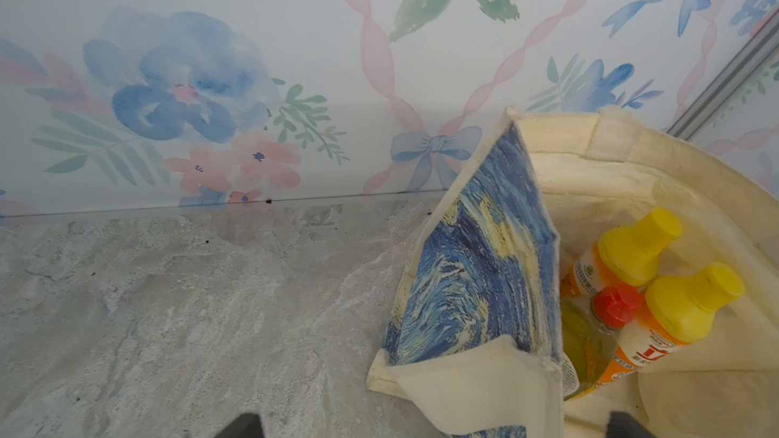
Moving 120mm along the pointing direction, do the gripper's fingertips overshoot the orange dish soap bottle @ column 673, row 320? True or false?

False

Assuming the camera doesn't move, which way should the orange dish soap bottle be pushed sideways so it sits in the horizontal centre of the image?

Left

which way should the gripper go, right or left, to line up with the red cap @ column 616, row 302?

Right

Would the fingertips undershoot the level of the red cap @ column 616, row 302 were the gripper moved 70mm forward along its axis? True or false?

True

